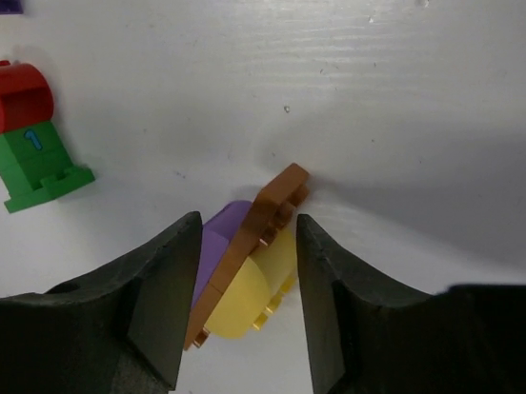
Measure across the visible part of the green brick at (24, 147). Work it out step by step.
Real size ≈ 1.8 cm
Edges: (18, 130), (28, 158)
Apparent size = √((28 − 18)² + (158 − 130)²) = 30 px
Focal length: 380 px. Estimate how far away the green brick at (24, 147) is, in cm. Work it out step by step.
Distance = focal length × real size ÷ apparent size = 380 × 1.8 ÷ 30 = 22.8 cm
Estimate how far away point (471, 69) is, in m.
0.12
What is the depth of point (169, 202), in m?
0.22
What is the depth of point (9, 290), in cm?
40.6
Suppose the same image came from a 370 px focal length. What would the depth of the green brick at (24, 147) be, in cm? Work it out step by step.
Distance = focal length × real size ÷ apparent size = 370 × 1.8 ÷ 30 = 22.2 cm
